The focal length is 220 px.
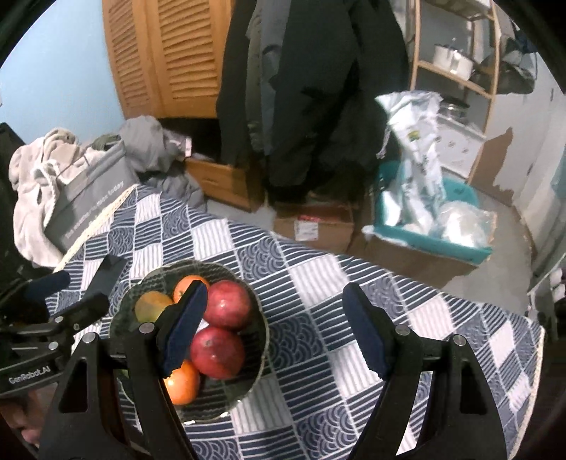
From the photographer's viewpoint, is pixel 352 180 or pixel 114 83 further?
pixel 114 83

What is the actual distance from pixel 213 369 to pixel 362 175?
56.2cm

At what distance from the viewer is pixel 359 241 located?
23.21 inches

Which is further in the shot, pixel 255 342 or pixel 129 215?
pixel 129 215

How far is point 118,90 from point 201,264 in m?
1.067

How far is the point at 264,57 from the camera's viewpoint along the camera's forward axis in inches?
15.07

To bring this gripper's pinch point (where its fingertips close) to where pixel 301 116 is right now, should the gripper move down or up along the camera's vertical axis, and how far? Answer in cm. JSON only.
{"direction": "up", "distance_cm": 28.0}

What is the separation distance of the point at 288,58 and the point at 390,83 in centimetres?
25.0

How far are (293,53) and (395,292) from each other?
0.492 metres

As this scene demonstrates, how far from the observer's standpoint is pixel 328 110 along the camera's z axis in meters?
0.435

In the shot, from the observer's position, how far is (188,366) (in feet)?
0.685

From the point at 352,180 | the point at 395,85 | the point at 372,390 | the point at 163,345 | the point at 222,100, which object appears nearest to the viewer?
the point at 163,345

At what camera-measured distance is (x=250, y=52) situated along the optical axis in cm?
38.8

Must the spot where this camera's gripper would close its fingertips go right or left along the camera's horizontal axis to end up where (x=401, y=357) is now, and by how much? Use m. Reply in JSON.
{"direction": "right", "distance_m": 0.043}

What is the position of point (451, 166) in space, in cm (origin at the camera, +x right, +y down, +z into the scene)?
(57.3, -20.3, 51.0)

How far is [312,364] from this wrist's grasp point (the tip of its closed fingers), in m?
0.172

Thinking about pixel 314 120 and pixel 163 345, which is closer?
pixel 163 345

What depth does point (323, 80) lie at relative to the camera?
0.369m

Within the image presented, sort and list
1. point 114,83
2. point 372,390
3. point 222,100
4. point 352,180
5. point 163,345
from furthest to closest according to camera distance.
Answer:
1. point 114,83
2. point 352,180
3. point 222,100
4. point 372,390
5. point 163,345

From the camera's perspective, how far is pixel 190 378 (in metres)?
0.199

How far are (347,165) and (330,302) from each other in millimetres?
397

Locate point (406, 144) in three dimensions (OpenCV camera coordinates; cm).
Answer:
(27.6, -17.5, 36.9)

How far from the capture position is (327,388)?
0.702 feet

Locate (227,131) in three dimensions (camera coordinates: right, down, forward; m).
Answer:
(-0.131, -0.280, 0.574)

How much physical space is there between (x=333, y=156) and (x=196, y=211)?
38.3 centimetres

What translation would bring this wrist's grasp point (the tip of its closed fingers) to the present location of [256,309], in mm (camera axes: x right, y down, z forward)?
(-22, 66, 136)

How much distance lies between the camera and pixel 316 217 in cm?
73.7
